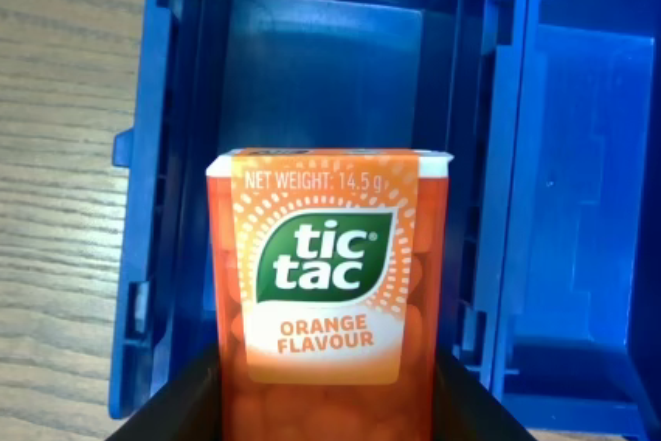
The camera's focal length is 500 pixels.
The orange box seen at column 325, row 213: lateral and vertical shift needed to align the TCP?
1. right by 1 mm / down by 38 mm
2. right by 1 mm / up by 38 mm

2

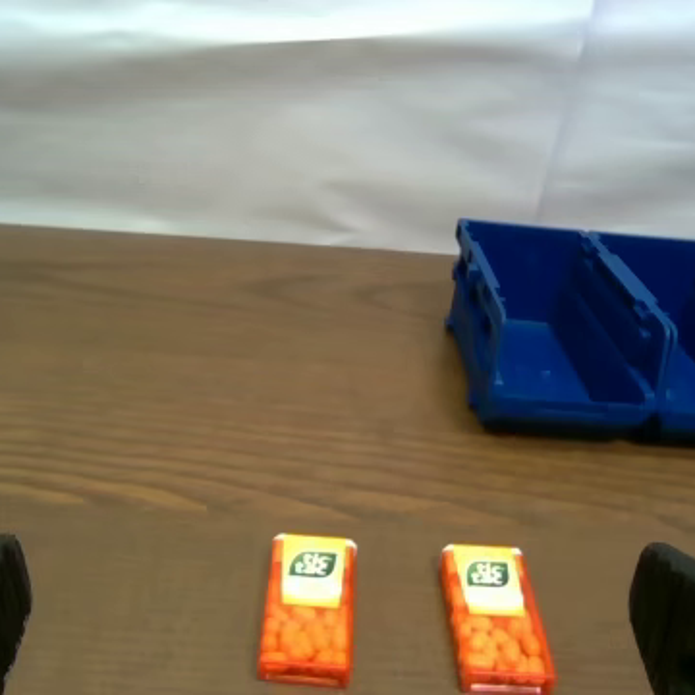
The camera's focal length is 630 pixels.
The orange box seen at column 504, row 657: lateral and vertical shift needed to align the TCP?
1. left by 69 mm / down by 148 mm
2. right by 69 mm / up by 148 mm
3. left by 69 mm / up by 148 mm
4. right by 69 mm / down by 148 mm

4

